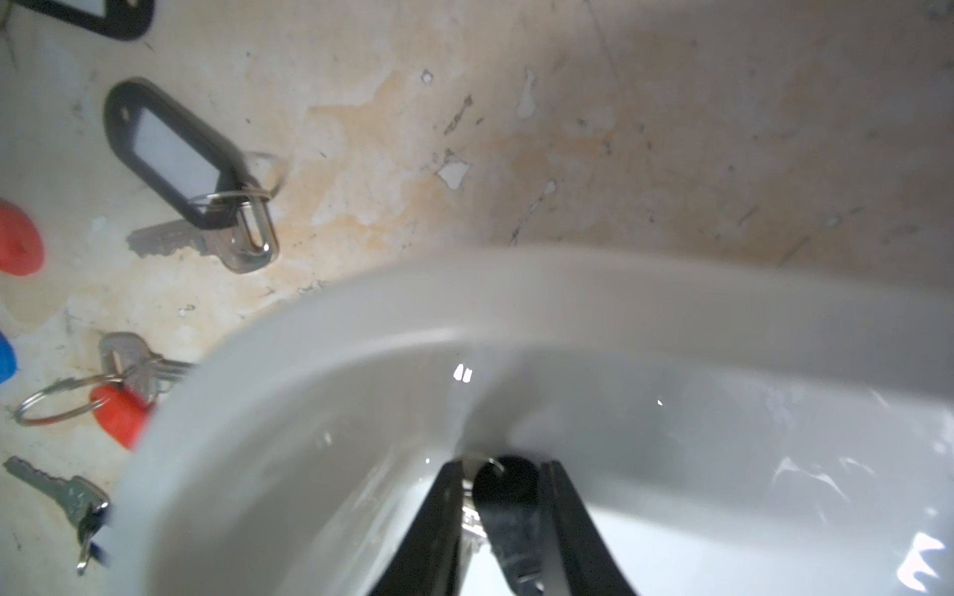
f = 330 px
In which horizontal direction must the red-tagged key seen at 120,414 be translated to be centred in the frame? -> right
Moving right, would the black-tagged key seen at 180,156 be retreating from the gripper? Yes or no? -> No
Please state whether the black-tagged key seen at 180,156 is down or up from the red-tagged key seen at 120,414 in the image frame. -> up
